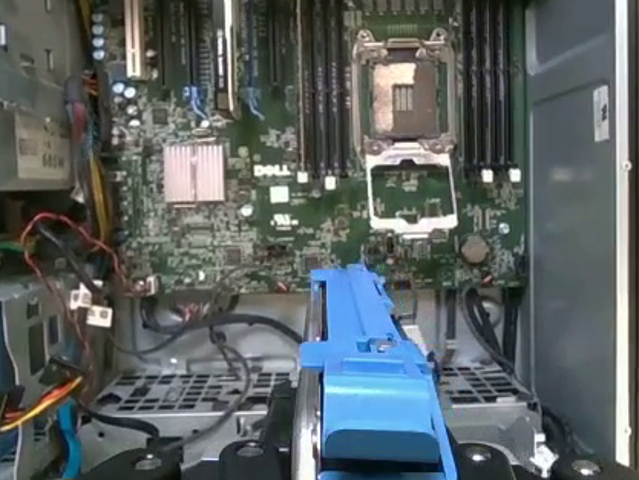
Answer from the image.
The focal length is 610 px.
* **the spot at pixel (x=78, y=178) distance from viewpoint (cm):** 44.0
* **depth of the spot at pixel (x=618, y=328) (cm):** 32.6
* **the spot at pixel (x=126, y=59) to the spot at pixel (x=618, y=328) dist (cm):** 37.3
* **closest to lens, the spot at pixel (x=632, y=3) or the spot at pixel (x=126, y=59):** spot at pixel (x=632, y=3)
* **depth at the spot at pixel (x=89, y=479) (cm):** 10.1
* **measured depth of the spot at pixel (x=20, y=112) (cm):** 34.7
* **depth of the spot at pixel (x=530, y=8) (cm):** 45.2
